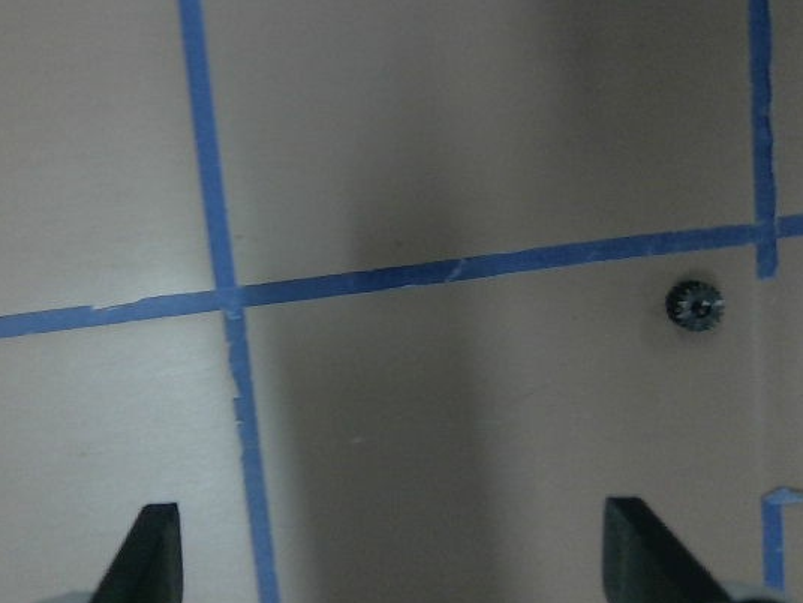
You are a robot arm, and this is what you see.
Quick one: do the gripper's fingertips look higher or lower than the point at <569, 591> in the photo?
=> higher
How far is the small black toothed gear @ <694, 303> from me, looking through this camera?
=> 0.314 metres
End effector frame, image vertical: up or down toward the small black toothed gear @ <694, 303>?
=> up
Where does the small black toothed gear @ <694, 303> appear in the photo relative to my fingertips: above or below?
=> above
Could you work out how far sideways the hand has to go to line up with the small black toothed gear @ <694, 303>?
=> right: 0.149 metres
